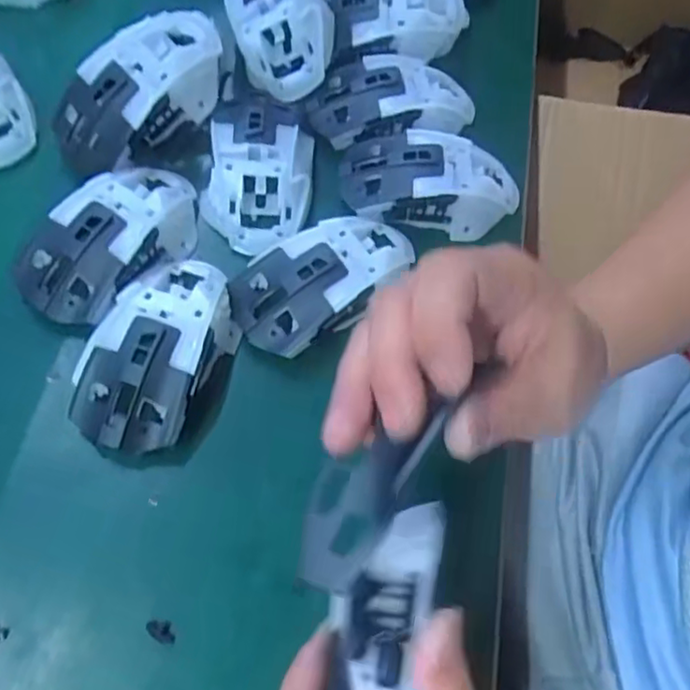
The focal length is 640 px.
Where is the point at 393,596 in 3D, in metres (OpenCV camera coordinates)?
(0.019, 0.097, 0.245)

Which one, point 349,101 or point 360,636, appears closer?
point 360,636

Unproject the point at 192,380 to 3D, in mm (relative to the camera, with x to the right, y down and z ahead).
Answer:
(-76, 18, 318)

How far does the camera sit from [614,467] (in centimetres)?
41.0

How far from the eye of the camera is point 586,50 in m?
0.806

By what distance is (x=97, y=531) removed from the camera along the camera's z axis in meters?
0.308

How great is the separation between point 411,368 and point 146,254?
8.46 inches

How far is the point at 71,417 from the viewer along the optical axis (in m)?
0.321

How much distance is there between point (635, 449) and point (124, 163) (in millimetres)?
372

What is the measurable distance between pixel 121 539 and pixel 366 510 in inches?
5.88

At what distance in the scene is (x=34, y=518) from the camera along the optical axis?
305 mm

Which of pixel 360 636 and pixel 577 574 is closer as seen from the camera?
pixel 360 636

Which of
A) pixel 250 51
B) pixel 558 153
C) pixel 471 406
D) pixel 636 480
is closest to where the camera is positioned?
pixel 471 406

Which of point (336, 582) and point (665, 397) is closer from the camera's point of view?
point (336, 582)

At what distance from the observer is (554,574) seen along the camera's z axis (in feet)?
1.320

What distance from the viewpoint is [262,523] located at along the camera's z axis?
12.49 inches

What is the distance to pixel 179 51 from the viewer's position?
38.5 cm

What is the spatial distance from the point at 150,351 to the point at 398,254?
15.1 cm

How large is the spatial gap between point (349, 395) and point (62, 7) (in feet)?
1.505

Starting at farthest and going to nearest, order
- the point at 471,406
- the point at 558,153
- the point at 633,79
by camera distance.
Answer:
the point at 633,79, the point at 558,153, the point at 471,406

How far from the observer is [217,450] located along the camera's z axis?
1.093ft

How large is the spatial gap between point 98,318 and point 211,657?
7.25 inches

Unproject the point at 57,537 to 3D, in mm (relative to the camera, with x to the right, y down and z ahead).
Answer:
(-137, 92, 304)
